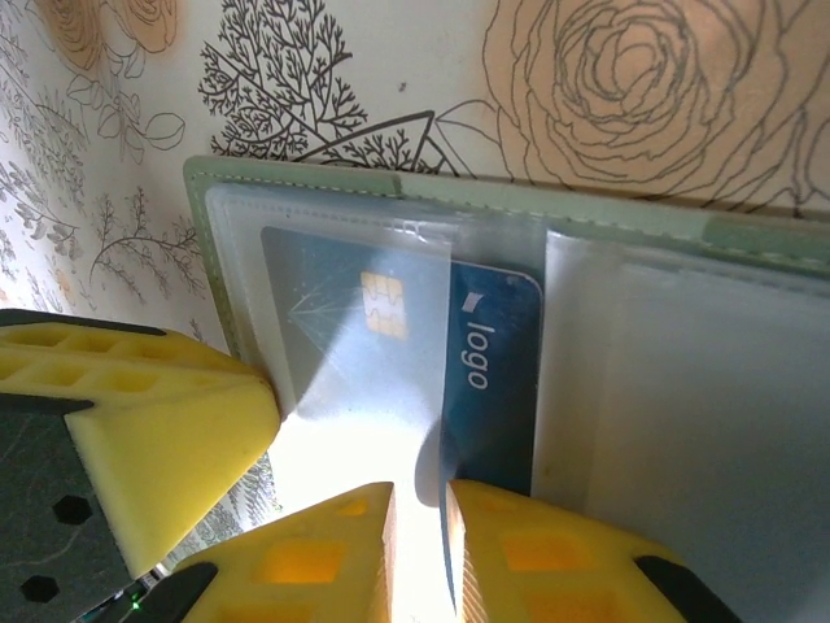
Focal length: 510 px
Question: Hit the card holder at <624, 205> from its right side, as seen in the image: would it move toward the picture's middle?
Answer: yes

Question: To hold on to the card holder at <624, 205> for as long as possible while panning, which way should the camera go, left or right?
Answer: right

